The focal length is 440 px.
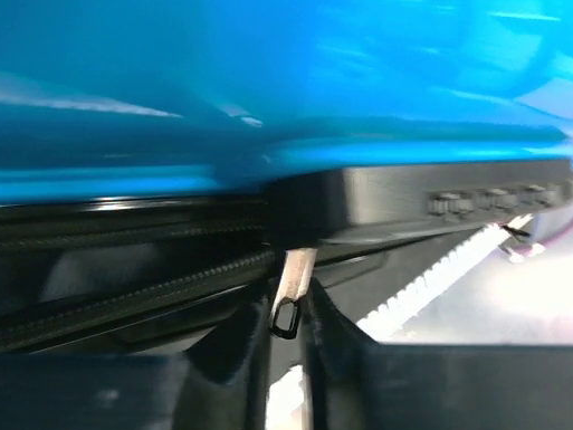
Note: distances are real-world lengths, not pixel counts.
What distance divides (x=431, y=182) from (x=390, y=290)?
238 millimetres

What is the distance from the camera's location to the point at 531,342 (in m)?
0.421

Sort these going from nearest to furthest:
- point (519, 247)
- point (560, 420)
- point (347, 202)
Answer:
1. point (560, 420)
2. point (347, 202)
3. point (519, 247)

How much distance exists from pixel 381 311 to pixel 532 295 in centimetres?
21.3

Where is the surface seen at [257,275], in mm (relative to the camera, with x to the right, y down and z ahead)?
(-10, 21, 149)

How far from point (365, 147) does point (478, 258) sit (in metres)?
0.332

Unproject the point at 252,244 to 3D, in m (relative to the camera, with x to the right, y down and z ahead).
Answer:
(-0.011, 0.010, 0.150)

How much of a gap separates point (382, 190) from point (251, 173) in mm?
27

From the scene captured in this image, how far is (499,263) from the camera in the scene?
395mm

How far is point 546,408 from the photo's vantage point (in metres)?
0.031

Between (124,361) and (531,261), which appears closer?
(124,361)

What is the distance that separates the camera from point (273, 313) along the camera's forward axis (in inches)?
5.20

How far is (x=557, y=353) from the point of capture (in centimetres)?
3.4

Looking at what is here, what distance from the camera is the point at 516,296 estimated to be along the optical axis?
0.409 m

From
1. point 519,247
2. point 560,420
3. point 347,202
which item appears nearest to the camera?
point 560,420

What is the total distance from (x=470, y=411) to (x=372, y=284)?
278 mm

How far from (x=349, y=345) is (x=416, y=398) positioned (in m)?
0.055

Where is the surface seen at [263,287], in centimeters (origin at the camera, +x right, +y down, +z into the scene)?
(-0.7, 2.2, 13.3)

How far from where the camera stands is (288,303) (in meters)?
0.131

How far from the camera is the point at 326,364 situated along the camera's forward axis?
0.075 meters

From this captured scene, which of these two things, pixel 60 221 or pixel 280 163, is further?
pixel 60 221

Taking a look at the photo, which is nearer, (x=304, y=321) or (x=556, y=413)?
(x=556, y=413)

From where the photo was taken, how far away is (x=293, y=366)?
0.264 metres
